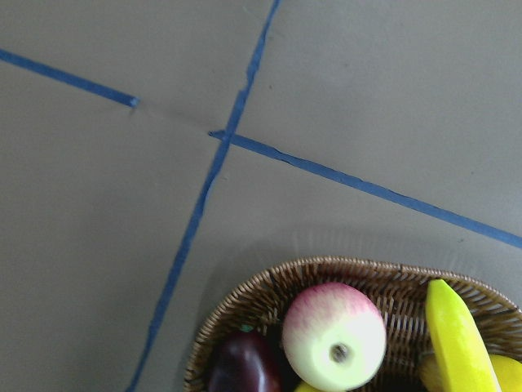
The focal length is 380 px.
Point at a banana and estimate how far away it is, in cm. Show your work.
Position in the image: (461, 353)
Endpoints: (433, 347), (478, 331)
Apparent size = √((478 − 433)² + (347 − 331)²) = 48 px
Actual size ≈ 3.5 cm
Distance from the camera = focal length × actual size ÷ apparent size = 380 × 3.5 ÷ 48 = 27.7 cm
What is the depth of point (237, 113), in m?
0.35
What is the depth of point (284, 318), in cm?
33.9
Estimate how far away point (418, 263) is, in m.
0.36
